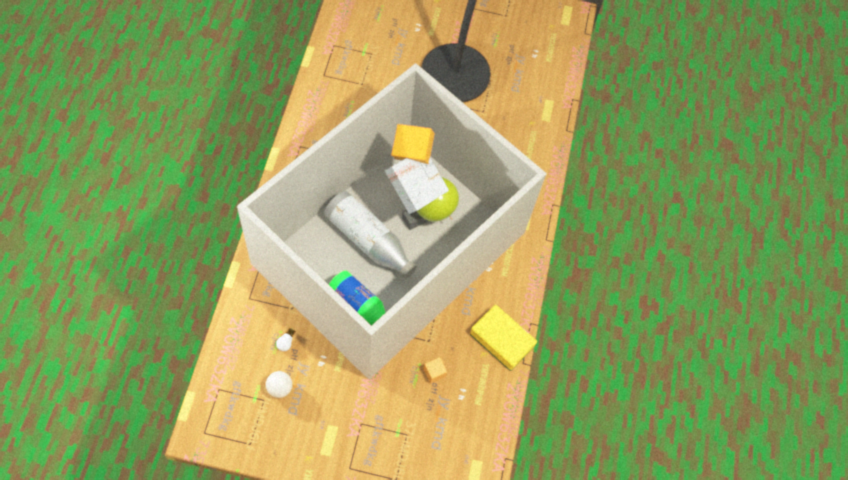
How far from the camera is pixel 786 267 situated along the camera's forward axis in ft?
7.99

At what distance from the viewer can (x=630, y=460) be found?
218.8 cm

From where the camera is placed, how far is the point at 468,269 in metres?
1.60

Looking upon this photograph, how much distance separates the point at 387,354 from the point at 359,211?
26.5cm

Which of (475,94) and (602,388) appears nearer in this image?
(475,94)

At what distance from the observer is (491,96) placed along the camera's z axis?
1.88 m

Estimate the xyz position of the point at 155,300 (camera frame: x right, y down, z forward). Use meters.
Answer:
(-0.645, 0.145, 2.281)

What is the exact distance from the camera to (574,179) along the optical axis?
8.221ft

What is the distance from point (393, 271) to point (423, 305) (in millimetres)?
177

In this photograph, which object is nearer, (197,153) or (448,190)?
(448,190)

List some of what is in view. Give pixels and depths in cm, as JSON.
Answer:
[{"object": "bulb", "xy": [286, 340], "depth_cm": 160.4}]

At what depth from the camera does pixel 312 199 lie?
65.73 inches

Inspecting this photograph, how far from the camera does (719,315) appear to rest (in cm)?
236.3

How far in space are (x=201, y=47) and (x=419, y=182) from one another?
1.26 meters

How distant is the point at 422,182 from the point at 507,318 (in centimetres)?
27.7

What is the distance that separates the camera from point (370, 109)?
159.3cm

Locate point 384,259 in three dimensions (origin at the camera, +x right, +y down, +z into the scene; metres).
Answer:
(-0.069, 0.034, 1.655)

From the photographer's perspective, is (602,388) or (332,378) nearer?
(332,378)
